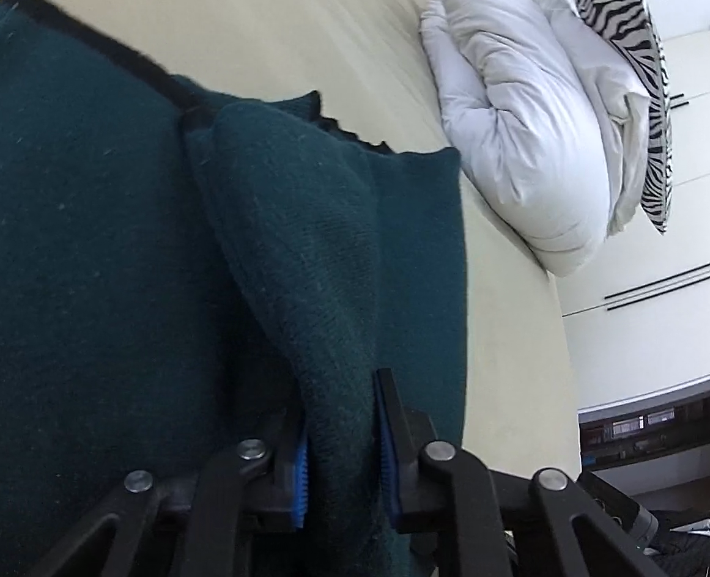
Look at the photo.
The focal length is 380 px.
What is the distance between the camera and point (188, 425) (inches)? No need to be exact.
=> 4in.
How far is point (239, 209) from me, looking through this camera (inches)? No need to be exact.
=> 4in.
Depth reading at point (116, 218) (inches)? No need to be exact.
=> 4in.
